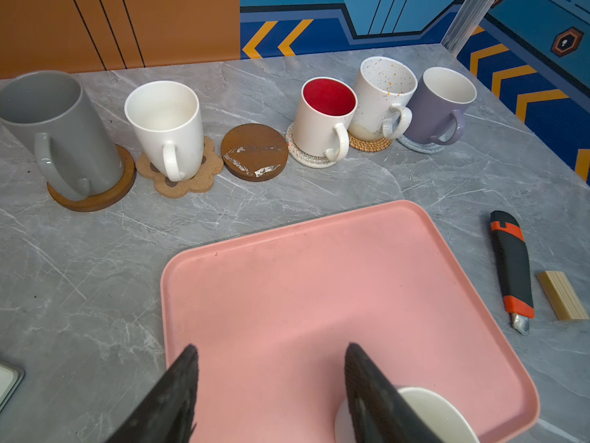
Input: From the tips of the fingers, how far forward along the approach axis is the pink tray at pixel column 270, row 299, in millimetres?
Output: 166 mm
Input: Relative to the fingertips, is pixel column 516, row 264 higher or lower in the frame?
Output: higher
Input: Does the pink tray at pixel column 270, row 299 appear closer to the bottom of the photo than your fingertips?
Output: no
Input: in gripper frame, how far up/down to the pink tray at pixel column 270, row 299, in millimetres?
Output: down 130 mm
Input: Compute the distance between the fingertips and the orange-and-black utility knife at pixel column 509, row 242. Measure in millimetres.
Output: 428 mm
